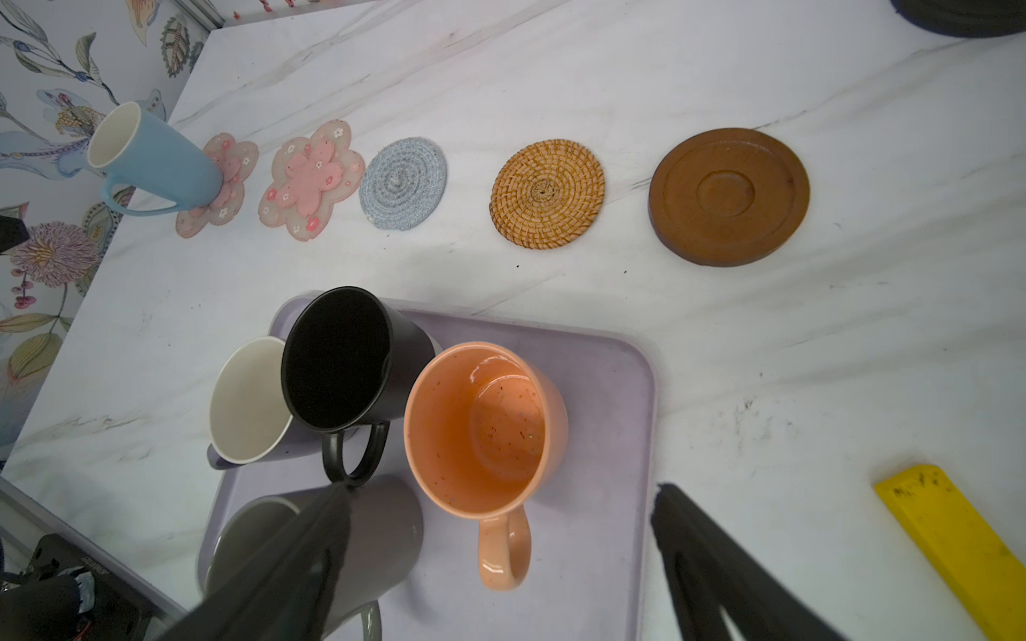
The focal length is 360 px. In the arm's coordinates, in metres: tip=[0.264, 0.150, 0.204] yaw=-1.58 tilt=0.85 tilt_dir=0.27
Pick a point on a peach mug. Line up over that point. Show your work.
Peach mug: at (486, 410)
Spot straight below the gripper: (579, 468)
Error right in the picture ≈ -0.070 m
Error up in the picture ≈ 0.039 m
Picture right, in the arm's axes = (cos(yaw), sin(yaw)) = (cos(-1.58), sin(-1.58)) = (-0.009, -1.000)
Picture up, in the arm's axes = (-sin(yaw), cos(yaw)) = (1.000, -0.009)
Move = error right × picture right + error up × picture up = -0.070 × (-0.009, -1.000) + 0.039 × (1.000, -0.009) = (0.040, 0.070) m
Goal = tip + move = (0.264, 0.150) + (0.040, 0.070) = (0.304, 0.220) m
Length of the move = √(0.040² + 0.070²) = 0.081 m
Already lined up (within 0.02 m)? 0.081 ≥ 0.02, so no
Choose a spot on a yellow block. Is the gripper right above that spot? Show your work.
Yellow block: at (917, 508)
Spot straight below the gripper: (579, 468)
Error right in the picture ≈ 0.182 m
Error up in the picture ≈ -0.014 m
Picture right, in the arm's axes = (cos(yaw), sin(yaw)) = (cos(-1.58), sin(-1.58)) = (-0.009, -1.000)
Picture up, in the arm's axes = (-sin(yaw), cos(yaw)) = (1.000, -0.009)
Move = error right × picture right + error up × picture up = 0.182 × (-0.009, -1.000) + (-0.014) × (1.000, -0.009) = (-0.016, -0.182) m
Goal = tip + move = (0.264, 0.150) + (-0.016, -0.182) = (0.248, -0.032) m
Length of the move = √((-0.016)² + (-0.182)²) = 0.183 m
Lined up (within 0.02 m)? 0.183 ≥ 0.02, so no
